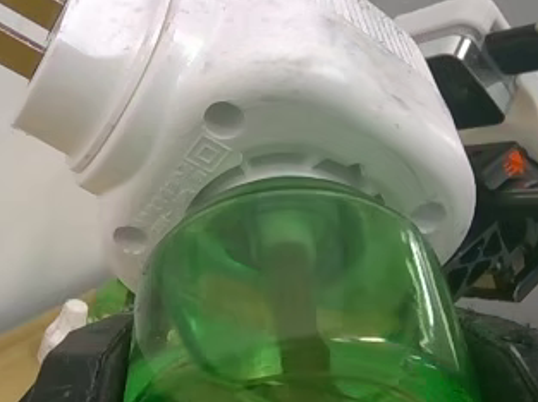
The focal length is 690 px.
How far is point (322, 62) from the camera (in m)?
0.09
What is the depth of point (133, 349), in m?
0.09
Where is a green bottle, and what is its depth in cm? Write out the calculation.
Pixel: (299, 399)
Edge pixels: (133, 355), (464, 355)
Span in the image = 464 - 133 = 331 px
Physical span ≈ 3.8 cm
Distance from the camera = focal length × physical span / span in the image = 690 × 3.8 / 331 = 7.9 cm
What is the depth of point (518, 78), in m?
0.21
